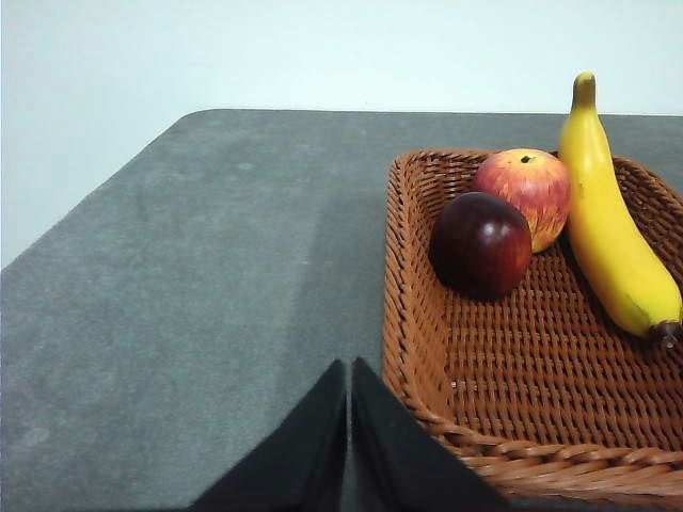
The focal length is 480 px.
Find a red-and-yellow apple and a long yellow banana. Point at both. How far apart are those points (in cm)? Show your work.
Red-and-yellow apple: pixel (525, 192), depth ≈ 32.5 cm
Long yellow banana: pixel (608, 224), depth ≈ 31.9 cm
Gap across the image ≈ 5.7 cm
Depth gap = 32.5 - 31.9 = 0.6 cm
Distance = √(gap across the image² + depth gap²) = √(5.7² + 0.6²) = 5.7 cm
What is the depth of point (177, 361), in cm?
28.1
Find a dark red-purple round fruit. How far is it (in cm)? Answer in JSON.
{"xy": [480, 243], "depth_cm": 29.0}
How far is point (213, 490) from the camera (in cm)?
7.1
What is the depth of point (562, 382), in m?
0.259
